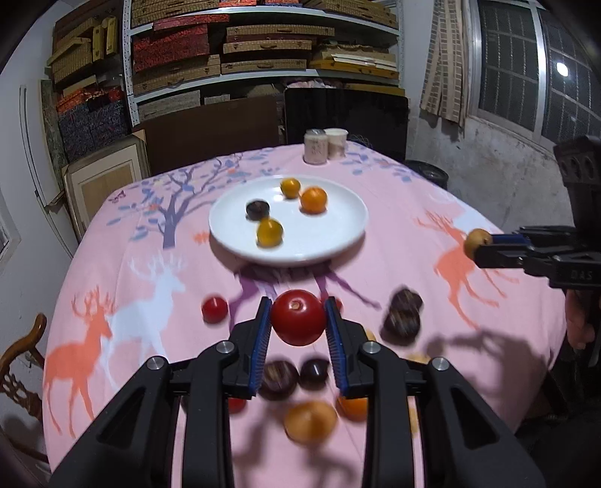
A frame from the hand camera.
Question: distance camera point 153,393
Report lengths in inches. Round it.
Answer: 2 in.

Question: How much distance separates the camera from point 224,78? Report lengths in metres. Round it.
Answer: 1.03 m.

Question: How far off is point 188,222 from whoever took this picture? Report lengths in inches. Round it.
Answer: 16 in.

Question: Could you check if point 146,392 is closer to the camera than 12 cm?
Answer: Yes.

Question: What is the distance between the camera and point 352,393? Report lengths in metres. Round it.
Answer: 0.06 m.

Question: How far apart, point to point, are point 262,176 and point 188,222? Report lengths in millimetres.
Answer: 232 mm.

